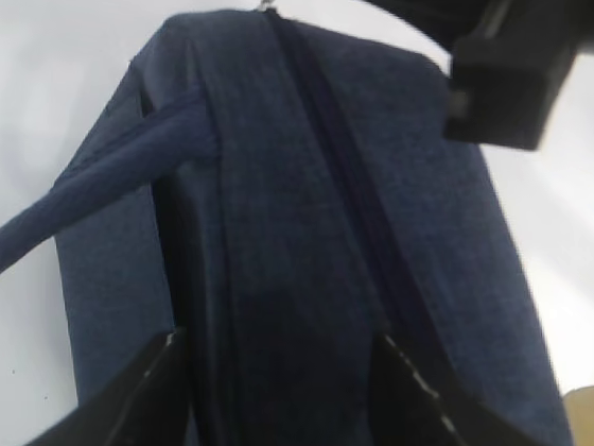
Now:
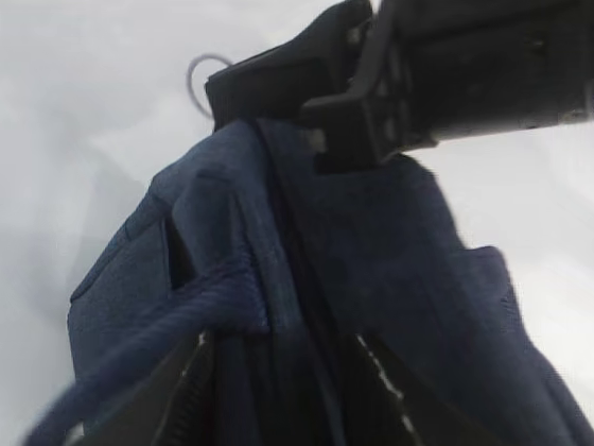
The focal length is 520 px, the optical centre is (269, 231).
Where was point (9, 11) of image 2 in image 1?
out of view
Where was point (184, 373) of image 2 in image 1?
on the gripper
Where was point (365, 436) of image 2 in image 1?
on the gripper
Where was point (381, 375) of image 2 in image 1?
on the gripper
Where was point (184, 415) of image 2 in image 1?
on the gripper
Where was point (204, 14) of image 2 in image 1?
out of view
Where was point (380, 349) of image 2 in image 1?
on the gripper
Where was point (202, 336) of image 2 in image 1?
on the gripper
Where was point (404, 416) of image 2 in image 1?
on the gripper
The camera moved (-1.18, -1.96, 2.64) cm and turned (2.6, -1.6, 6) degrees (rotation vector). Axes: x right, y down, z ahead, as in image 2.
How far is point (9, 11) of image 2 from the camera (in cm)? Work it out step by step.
In image 1: out of view, so can't triangulate
Depth by eye ≈ 30.8 cm
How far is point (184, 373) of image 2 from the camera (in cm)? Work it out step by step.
In image 1: it moves with the camera, so can't triangulate
Depth by eye ≈ 9.4 cm
